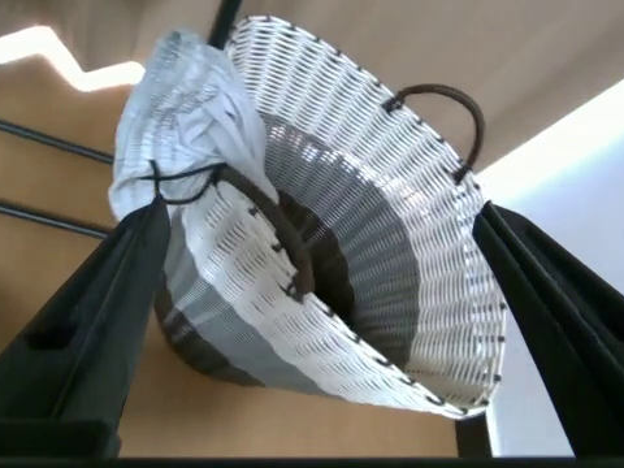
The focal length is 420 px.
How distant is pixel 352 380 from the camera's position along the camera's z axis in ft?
1.46

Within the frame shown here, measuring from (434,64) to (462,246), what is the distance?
466 millimetres

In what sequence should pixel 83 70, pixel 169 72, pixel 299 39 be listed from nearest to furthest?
pixel 169 72 → pixel 299 39 → pixel 83 70

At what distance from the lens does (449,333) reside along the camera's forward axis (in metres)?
0.56

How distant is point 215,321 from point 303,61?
1.231 feet

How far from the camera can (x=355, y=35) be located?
0.84 m

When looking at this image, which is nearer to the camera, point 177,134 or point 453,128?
point 177,134

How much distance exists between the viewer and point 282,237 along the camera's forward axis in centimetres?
34.9

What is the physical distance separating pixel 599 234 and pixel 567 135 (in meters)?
0.22

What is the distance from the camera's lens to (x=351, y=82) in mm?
594

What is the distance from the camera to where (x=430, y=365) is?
21.84 inches

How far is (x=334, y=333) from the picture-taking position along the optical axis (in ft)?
1.29

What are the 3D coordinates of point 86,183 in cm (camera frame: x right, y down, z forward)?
(-39.5, -8.8, 72.4)

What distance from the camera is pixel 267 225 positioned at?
364mm

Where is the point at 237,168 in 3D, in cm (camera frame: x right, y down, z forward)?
(-6.4, -5.6, 36.3)

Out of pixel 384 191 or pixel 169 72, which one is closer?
pixel 169 72

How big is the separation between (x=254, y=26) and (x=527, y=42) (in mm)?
548

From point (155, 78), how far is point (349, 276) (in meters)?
0.52

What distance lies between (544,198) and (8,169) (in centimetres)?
104.4

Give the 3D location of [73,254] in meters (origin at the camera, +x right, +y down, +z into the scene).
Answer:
(-0.396, 0.034, 0.684)

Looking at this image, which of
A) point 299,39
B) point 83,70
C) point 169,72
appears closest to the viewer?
point 169,72

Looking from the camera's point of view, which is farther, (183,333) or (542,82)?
(542,82)

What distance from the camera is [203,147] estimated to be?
1.191 ft
